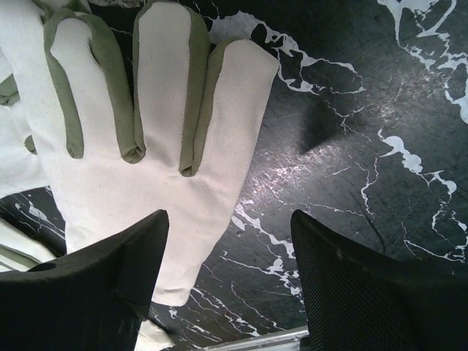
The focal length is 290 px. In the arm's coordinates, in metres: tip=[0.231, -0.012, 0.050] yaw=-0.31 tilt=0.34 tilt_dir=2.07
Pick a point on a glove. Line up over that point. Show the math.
Glove: at (121, 160)
Spot straight below the gripper: (243, 180)
Error right in the picture ≈ -0.072 m
Error up in the picture ≈ 0.012 m
Picture right, in the arm's axes = (cos(yaw), sin(yaw)) = (cos(-0.31), sin(-0.31)) = (0.952, -0.305)
Picture up, in the arm's axes = (-sin(yaw), cos(yaw)) = (0.305, 0.952)
Move = error right · picture right + error up · picture up = -0.072 · (0.952, -0.305) + 0.012 · (0.305, 0.952) = (-0.065, 0.033) m
New position = tip + move = (0.231, -0.012) + (-0.065, 0.033) = (0.166, 0.021) m
Length of the move = √((-0.065)² + 0.033²) = 0.073 m
Already lined up (within 0.02 m)? 0.073 ≥ 0.02, so no
